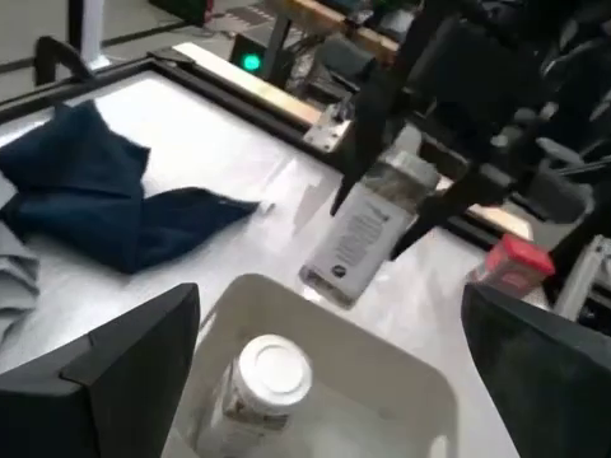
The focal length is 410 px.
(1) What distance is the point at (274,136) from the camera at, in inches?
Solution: 26.3
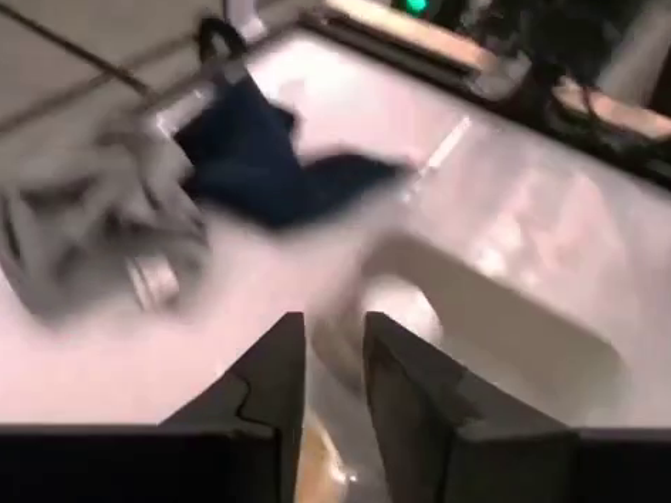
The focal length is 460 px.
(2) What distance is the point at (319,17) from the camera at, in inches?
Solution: 29.5
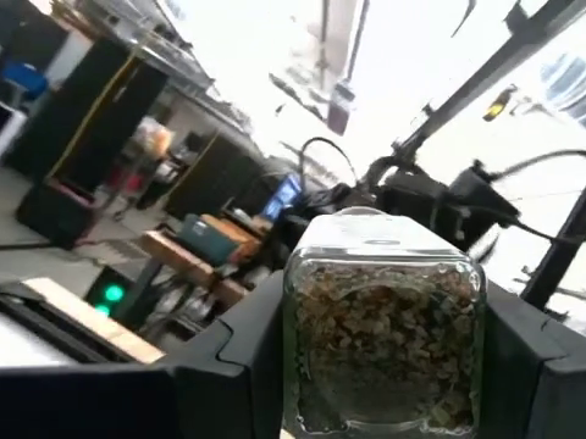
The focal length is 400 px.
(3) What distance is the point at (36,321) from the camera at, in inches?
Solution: 25.8
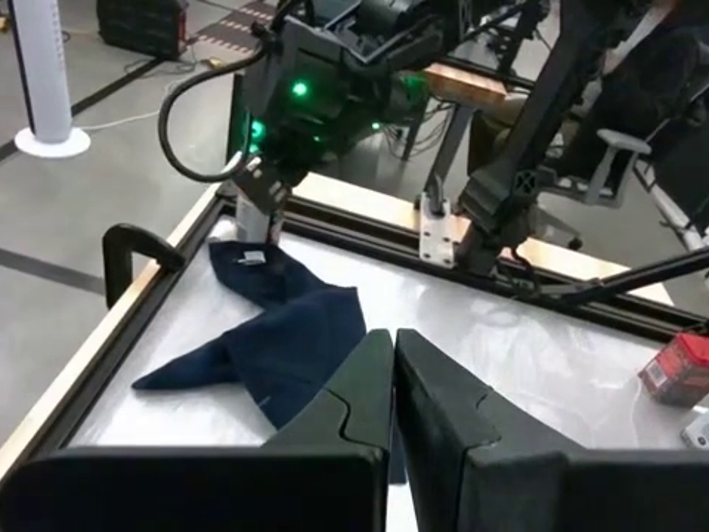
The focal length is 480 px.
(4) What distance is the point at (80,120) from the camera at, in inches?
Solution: 93.4
